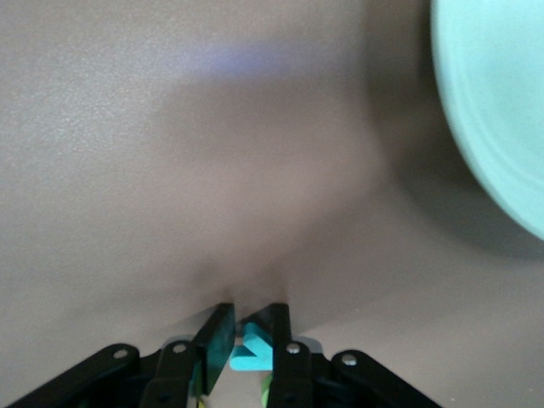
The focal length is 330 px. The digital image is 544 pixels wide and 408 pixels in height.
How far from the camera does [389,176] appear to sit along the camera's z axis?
0.452ft

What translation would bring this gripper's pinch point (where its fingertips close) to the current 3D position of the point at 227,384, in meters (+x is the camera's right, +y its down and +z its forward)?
(-0.014, 0.034, 0.006)

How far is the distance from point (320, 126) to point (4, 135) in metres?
0.122

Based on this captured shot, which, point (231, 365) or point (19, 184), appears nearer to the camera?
point (19, 184)

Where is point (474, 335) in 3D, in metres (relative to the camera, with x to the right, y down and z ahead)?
(0.104, 0.067, 0.168)

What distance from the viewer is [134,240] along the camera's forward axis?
0.463 ft

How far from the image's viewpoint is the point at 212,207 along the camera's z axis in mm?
139

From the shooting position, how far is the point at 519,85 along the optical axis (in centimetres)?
12.4

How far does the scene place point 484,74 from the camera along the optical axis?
121 mm

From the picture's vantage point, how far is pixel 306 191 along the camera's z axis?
0.454ft

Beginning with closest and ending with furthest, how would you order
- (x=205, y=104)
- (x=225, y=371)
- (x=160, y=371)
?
(x=160, y=371)
(x=205, y=104)
(x=225, y=371)

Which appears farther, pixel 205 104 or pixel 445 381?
pixel 445 381

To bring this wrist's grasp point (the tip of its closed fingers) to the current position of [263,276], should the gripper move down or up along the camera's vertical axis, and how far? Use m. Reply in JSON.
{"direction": "up", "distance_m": 0.027}

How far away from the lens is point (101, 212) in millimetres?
136

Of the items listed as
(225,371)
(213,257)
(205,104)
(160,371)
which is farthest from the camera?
(225,371)

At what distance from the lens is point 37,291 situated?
0.481ft

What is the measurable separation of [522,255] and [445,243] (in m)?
0.040

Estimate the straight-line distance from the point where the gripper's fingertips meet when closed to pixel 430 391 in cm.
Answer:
10.7

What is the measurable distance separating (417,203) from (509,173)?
3.5cm

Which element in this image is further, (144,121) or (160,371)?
(144,121)

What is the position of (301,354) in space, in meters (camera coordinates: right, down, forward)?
(0.009, 0.052, 0.114)

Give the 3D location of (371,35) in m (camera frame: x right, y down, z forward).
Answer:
(0.036, -0.063, 0.120)

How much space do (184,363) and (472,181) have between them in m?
0.135

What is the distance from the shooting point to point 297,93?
0.126 m

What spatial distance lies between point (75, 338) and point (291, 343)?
0.355 feet

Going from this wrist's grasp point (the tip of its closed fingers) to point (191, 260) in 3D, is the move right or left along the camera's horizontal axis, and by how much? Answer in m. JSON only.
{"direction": "left", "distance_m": 0.026}
